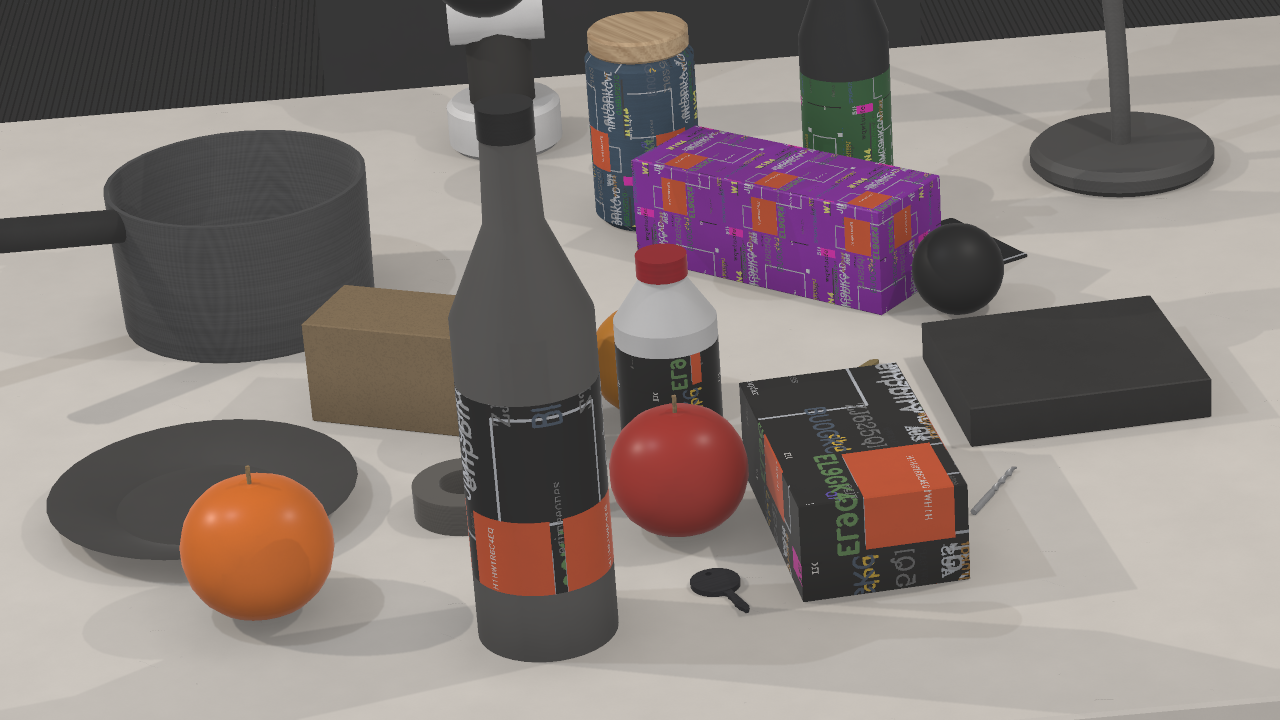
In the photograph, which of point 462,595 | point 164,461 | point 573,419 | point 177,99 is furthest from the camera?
point 177,99

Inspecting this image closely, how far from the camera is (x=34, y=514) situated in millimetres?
2040

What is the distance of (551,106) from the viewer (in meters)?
2.52

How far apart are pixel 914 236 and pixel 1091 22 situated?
3.34m

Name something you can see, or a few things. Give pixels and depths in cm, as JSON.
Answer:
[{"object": "ball", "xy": [957, 268], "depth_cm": 217.8}]

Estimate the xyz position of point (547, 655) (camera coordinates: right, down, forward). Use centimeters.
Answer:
(-4.9, 15.6, 183.8)

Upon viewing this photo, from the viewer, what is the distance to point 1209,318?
85.98 inches

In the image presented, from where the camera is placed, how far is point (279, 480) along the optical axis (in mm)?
1889

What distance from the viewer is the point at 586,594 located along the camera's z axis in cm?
183.3

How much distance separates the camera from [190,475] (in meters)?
2.06

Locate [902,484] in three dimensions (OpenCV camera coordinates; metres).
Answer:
(0.141, 0.067, 1.872)

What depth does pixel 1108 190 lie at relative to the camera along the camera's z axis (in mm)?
2369

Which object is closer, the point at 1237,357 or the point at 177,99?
the point at 1237,357

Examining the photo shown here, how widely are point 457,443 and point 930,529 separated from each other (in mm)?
344

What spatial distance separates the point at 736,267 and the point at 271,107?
1.705 ft

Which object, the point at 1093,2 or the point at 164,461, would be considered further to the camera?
the point at 1093,2

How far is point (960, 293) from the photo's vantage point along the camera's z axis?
2183mm

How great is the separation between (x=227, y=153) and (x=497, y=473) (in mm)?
605
